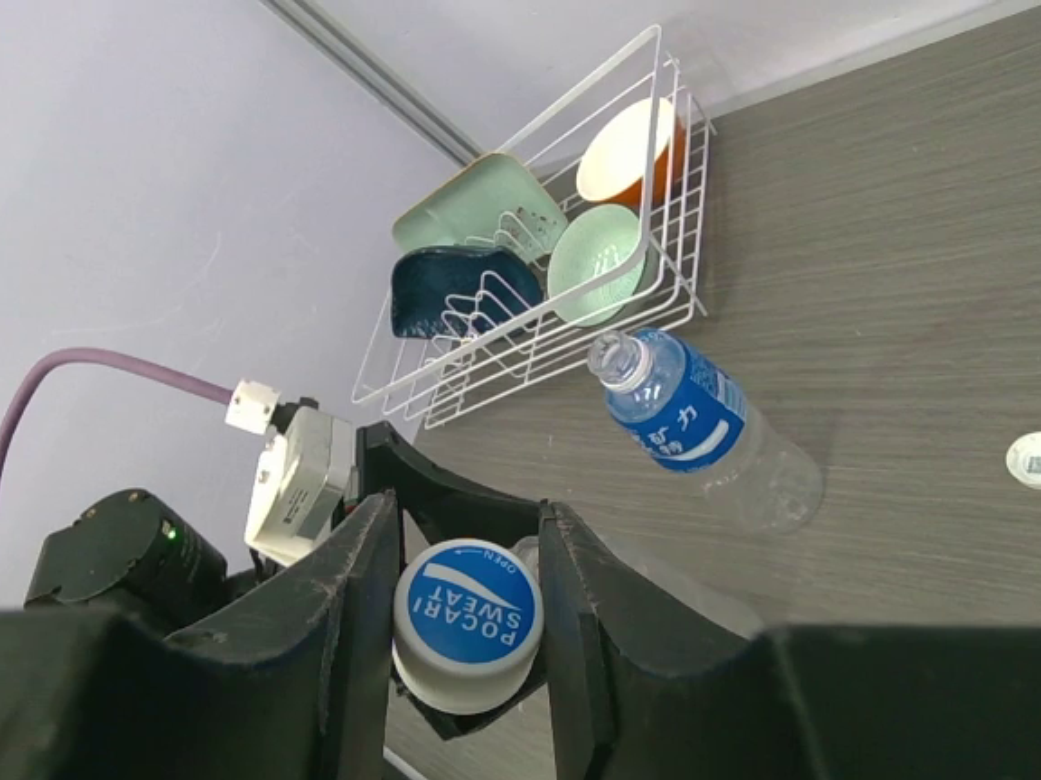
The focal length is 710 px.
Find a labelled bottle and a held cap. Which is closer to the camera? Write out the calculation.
Labelled bottle: pixel (694, 425), depth ≈ 39.2 cm
Held cap: pixel (468, 623), depth ≈ 12.5 cm
Comparison: 12.5 < 39.2
Closer to the camera: held cap
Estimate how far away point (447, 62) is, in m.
0.85
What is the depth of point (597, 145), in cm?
72.5
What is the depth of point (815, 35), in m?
0.64
